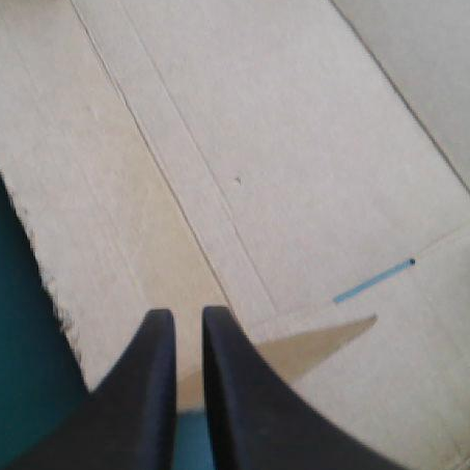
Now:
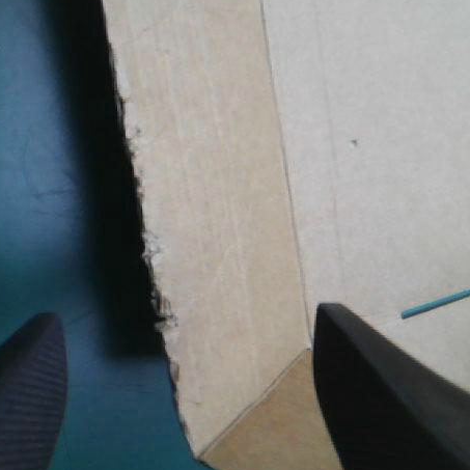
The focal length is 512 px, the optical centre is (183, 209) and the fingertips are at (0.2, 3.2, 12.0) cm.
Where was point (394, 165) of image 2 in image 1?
[280, 184]
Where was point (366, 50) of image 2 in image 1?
[226, 115]
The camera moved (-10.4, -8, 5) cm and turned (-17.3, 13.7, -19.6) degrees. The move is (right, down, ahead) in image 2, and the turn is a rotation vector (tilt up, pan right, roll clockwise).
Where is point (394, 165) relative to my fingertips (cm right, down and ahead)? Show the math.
In image 1: (280, 184)
Lens distortion: small
Without the rotation = (280, 184) rotated by (17.3, -13.7, 19.6) degrees = (190, 41)
Disparity in x = 190 - 394 = -204 px
Pixels from centre = 190 - 183 = 7 px
Depth = (focal length · move right - pixels from centre · move ahead) / disparity = (512 · (-10.4) - 7 · 5) / (-204) = (-5324.8 - 35) / (-204) = -5359.8 / (-204) = 26.3 cm
Right of the camera = (x - centre x) · depth / focal length = (394 - 183) · 26.3 / 512 = 10.8 cm
Down from the camera = (y - centre y) · depth / focal length = (165 - 209) · 26.3 / 512 = -2.3 cm
Offset = (right, down, depth) - fingertips = (10.8, -2.3, 26.3) - (0.2, 3.2, 12.0) = (10.6, -5.5, 14.3) cm
If I closed now, would that point be between the fingertips? no
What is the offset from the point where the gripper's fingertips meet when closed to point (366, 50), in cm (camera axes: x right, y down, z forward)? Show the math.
In image 1: (226, 115)
Lens distortion: small
Without the rotation = (226, 115) rotated by (17.3, -13.7, 19.6) degrees = (163, -56)
Disparity in x = 163 - 366 = -203 px
Pixels from centre = 163 - 183 = -20 px
Depth = (focal length · move right - pixels from centre · move ahead) / disparity = (512 · (-10.4) - (-20) · 5) / (-203) = (-5324.8 - (-100)) / (-203) = -5224.8 / (-203) = 25.7 cm
Right of the camera = (x - centre x) · depth / focal length = (366 - 183) · 25.7 / 512 = 9.2 cm
Down from the camera = (y - centre y) · depth / focal length = (50 - 209) · 25.7 / 512 = -8.0 cm
Offset = (right, down, depth) - fingertips = (9.2, -8.0, 25.7) - (0.2, 3.2, 12.0) = (9.0, -11.2, 13.7) cm
If I closed now, would that point be between the fingertips? no
